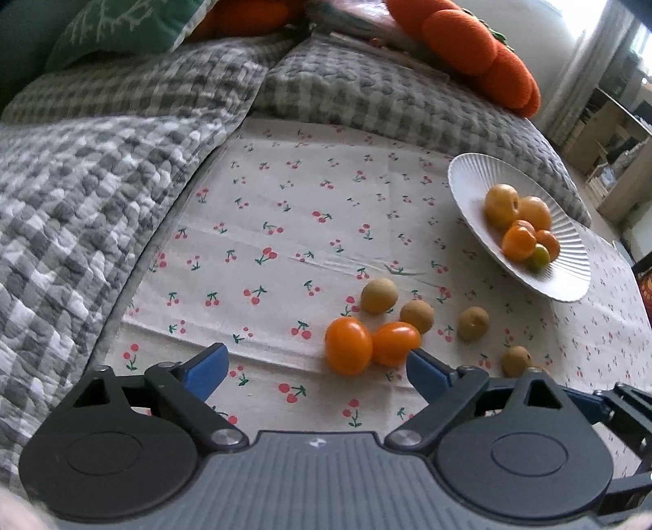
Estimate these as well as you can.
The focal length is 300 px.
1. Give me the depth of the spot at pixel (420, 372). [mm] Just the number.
125
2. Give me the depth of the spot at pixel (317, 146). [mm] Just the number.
326
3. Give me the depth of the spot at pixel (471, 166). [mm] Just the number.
310
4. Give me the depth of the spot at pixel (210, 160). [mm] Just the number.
295
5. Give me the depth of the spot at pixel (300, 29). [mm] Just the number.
514
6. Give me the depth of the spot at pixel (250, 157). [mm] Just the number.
302
